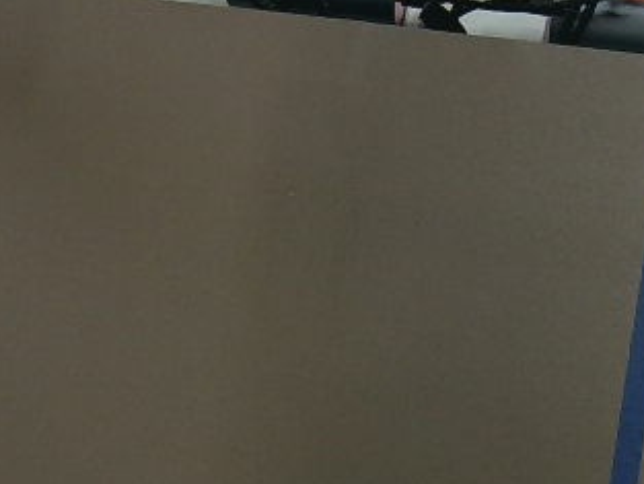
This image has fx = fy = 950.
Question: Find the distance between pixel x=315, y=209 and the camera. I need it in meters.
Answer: Roughly 0.396 m.

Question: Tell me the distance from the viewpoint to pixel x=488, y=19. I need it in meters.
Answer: The depth is 0.515 m.

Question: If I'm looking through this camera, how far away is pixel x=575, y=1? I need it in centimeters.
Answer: 43.2 cm from the camera.

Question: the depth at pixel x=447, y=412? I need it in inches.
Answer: Around 14.2 in.

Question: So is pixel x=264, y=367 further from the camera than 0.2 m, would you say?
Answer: Yep.

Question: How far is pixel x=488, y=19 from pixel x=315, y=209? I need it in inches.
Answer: Around 7.3 in.

